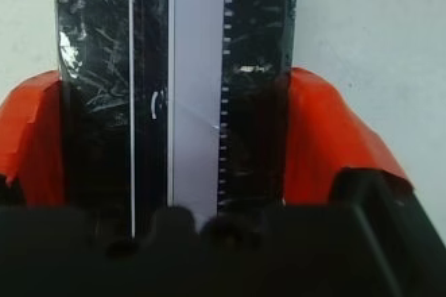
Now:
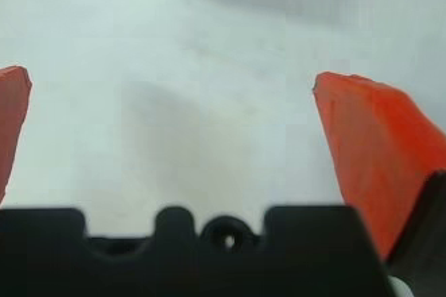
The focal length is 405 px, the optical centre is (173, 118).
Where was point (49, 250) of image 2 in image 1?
on the gripper
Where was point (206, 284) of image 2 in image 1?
on the gripper
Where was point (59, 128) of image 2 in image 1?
out of view
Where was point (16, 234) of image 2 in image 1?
on the gripper
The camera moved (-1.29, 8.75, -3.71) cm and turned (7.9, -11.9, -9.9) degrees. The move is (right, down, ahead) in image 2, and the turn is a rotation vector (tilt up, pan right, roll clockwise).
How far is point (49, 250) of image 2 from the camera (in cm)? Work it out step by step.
In image 1: it moves with the camera, so can't triangulate
Estimated depth ≈ 5.4 cm
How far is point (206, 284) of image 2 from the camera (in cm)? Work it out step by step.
In image 1: it moves with the camera, so can't triangulate
Estimated depth ≈ 5.0 cm
